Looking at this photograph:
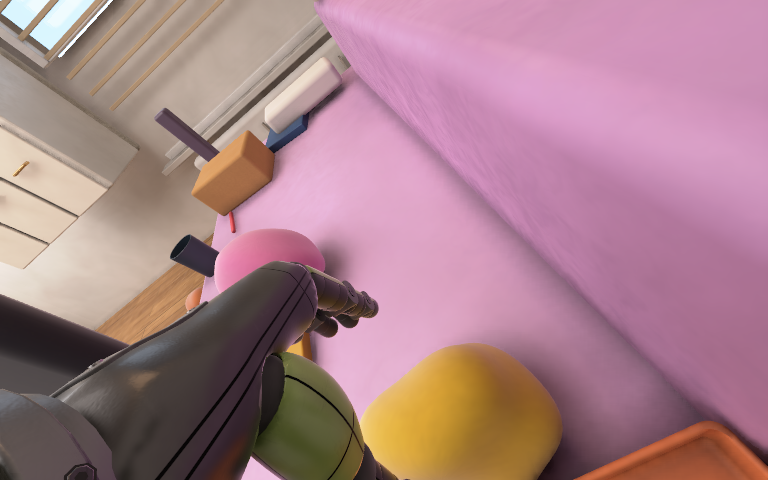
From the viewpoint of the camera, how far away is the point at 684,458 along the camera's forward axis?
21.7 centimetres

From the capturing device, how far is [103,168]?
6.518 feet

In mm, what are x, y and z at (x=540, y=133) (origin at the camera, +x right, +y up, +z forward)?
(88, 60, 173)

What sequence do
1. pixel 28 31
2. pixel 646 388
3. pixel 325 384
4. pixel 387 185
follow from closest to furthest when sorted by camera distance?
pixel 325 384 < pixel 646 388 < pixel 387 185 < pixel 28 31

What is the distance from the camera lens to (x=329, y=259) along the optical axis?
1.886 ft

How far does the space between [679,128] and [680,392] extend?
0.233 m

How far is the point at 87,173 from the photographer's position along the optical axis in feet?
6.236

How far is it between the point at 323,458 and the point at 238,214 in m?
0.974

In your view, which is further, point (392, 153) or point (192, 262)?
point (192, 262)

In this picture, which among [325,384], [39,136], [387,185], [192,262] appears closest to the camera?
[325,384]

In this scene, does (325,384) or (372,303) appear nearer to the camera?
(325,384)

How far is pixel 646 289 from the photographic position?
17.6 cm

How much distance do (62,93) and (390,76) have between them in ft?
9.163

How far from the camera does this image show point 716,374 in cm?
16.7

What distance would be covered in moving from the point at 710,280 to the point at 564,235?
0.121 m

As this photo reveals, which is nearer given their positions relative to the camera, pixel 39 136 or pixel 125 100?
pixel 39 136

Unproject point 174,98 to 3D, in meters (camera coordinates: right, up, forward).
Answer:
(-1.657, 1.119, 2.431)

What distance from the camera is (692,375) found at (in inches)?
7.70

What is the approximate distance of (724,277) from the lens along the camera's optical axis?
11.5 cm

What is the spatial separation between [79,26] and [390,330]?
2.877 meters

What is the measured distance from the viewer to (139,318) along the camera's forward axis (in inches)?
120.07

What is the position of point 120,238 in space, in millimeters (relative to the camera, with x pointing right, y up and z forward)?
(-2573, 15, 3001)

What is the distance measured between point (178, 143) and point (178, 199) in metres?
0.651
